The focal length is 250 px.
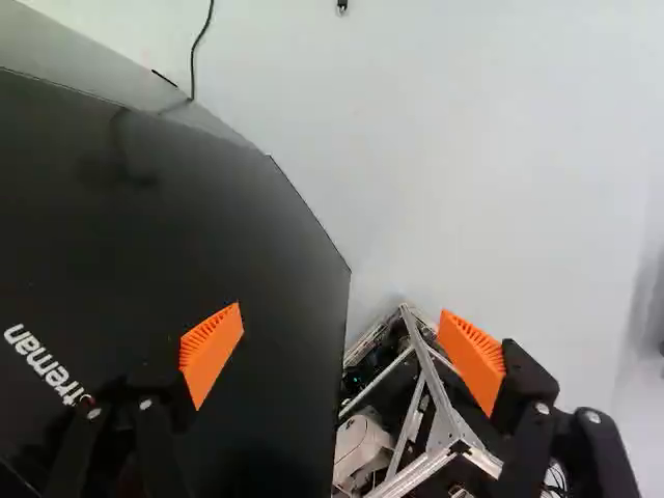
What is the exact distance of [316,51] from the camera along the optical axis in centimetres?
71.2

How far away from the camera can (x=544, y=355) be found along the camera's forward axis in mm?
939

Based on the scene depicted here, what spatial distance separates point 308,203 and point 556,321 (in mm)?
995

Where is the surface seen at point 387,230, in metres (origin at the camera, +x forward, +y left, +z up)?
(0.850, -0.152, 0.102)

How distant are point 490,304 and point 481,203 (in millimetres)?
366

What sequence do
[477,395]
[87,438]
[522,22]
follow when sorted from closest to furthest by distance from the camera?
[87,438]
[477,395]
[522,22]

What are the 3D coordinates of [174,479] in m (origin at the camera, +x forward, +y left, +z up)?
(0.077, 0.054, -0.070)

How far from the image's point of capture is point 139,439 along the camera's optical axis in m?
0.088

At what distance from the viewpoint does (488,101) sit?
0.719 m

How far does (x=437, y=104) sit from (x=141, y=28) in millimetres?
926

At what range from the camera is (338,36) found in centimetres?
69.8

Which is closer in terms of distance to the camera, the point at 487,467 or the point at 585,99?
the point at 487,467

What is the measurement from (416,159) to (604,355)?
1.042m

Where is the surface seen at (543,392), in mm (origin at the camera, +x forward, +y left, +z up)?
(110, -90, -60)

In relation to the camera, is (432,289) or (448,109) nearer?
(448,109)

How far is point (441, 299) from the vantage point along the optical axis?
35.71 inches

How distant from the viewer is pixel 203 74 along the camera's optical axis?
0.748 metres

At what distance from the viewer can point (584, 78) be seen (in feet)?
2.232

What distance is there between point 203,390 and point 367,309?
32.44 inches

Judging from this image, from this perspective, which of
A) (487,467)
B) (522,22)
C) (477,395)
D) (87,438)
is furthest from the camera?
(522,22)

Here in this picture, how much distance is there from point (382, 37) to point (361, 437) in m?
1.028

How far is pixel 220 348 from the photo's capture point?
0.484 ft

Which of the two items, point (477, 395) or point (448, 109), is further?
point (448, 109)
